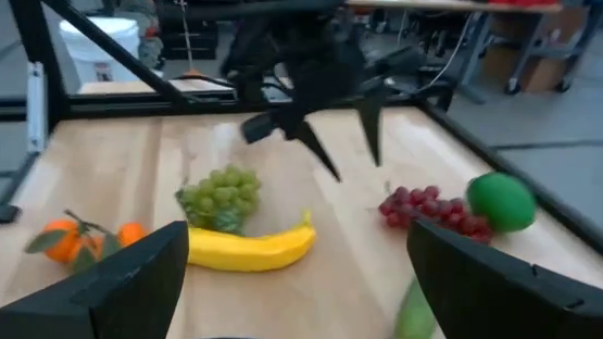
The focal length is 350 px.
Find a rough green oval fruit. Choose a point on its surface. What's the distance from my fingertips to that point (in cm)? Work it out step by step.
Where the fingertips would meet: pixel (297, 233), depth ≈ 10.9 cm
Rough green oval fruit: pixel (499, 197), depth ≈ 42.7 cm
Ahead = object depth − fingertip depth = 42.7 − 10.9 = 31.8 cm
Right of the fingertips ≈ 27.9 cm
Down from the fingertips ≈ 1.1 cm
Straight-line distance = √(ahead² + right² + down²) = √(31.8² + 27.9² + 1.1²) = 42.3 cm
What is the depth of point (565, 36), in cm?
297.8
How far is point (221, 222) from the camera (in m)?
0.398
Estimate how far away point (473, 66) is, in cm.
306.4
